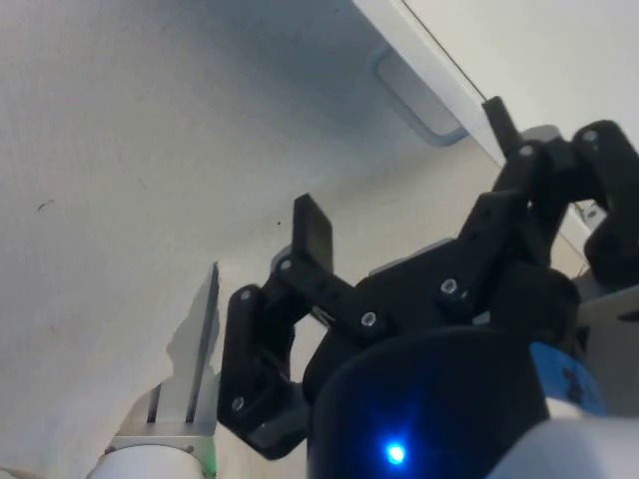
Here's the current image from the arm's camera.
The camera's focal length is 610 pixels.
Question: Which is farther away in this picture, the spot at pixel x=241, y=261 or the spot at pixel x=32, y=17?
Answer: the spot at pixel x=241, y=261

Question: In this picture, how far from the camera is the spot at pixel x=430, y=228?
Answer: approximately 24.0 in

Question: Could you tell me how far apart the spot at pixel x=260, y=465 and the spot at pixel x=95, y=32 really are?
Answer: approximately 19.0 in

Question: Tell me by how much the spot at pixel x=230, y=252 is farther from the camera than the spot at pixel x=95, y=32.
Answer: approximately 4.6 in

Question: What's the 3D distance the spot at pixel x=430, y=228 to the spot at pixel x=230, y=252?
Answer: approximately 7.9 in

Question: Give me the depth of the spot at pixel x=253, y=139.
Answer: approximately 20.6 in

